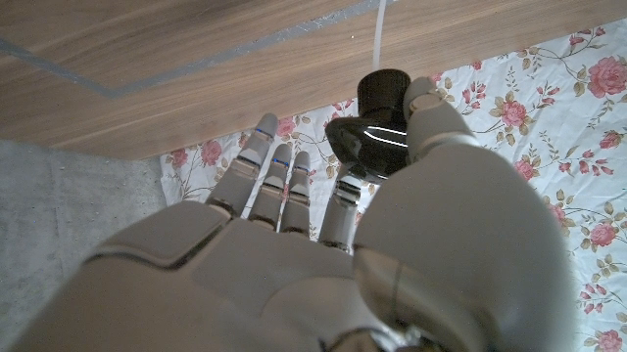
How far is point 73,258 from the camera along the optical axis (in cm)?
41.5

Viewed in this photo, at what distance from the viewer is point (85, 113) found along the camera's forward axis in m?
0.342

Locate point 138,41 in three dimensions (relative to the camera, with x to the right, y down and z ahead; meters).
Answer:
(-0.202, -0.149, 0.246)

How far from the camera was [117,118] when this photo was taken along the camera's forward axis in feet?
1.232

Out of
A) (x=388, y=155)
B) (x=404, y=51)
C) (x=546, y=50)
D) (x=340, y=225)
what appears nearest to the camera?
(x=388, y=155)

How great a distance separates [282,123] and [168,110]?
24.6 cm

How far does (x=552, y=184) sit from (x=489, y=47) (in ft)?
1.067

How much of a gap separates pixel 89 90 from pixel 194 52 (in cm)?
15.8

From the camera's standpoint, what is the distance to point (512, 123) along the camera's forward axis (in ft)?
1.677

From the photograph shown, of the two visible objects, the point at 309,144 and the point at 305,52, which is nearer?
the point at 305,52

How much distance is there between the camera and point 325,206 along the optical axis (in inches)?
21.46

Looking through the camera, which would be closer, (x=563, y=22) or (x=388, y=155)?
(x=388, y=155)

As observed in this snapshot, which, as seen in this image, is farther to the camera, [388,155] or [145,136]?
[145,136]

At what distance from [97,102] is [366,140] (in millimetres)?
421

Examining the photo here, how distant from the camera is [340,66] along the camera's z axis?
38.9 centimetres

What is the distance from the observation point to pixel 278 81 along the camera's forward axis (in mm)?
390

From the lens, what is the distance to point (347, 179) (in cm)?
14.7

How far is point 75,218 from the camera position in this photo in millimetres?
432

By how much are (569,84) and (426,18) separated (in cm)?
45.0

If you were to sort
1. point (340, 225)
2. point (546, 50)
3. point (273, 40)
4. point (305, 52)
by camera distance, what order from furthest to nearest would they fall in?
point (546, 50) → point (305, 52) → point (273, 40) → point (340, 225)

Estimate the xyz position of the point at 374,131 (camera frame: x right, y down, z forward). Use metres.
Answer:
(0.029, -0.024, 0.109)

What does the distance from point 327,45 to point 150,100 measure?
0.961 feet

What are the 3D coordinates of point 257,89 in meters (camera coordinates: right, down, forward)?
(-0.109, -0.158, 0.394)
